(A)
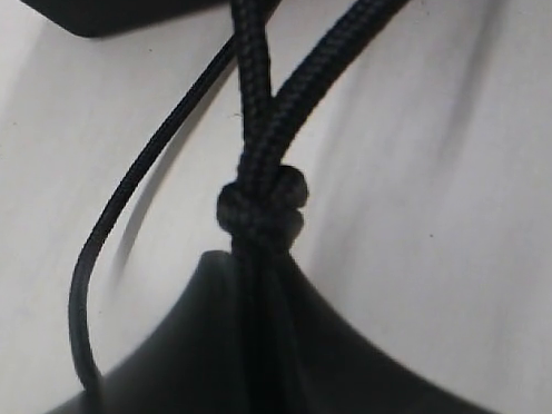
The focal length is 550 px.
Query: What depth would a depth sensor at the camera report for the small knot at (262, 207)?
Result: roughly 12.1 cm
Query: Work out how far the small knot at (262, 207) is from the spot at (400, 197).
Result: roughly 13.0 cm
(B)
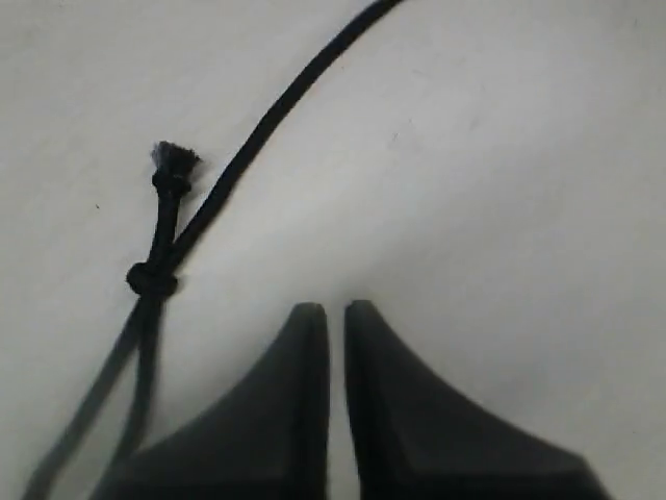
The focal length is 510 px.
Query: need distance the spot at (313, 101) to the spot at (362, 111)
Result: roughly 2.4 cm
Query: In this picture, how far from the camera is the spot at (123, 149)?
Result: roughly 24.2 cm
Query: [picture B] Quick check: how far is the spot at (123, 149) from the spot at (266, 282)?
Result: roughly 9.2 cm
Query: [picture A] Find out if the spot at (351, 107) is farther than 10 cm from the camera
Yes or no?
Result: yes
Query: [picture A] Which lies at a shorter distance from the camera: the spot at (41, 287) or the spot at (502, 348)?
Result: the spot at (502, 348)
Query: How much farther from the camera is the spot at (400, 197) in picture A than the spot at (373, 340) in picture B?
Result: 14.4 cm
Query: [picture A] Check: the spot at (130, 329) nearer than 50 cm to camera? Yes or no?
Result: yes
